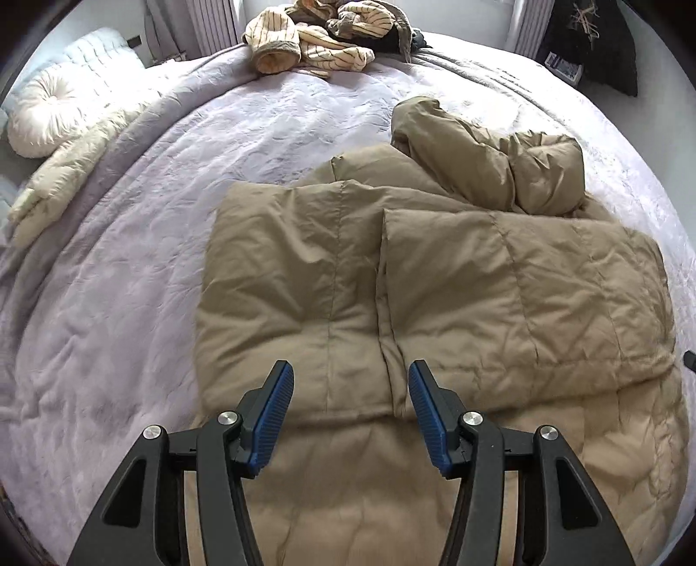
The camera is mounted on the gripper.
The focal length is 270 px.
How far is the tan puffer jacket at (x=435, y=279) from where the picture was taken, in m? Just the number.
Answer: 0.156
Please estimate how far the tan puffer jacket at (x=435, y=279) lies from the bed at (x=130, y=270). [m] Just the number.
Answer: 0.307
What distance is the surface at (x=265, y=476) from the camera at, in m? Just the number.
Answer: 0.137
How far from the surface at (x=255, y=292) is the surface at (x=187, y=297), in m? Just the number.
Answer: 0.107
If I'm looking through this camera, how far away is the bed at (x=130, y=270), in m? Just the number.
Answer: 0.229
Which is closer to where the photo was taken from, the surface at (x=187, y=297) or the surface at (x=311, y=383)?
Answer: surface at (x=311, y=383)
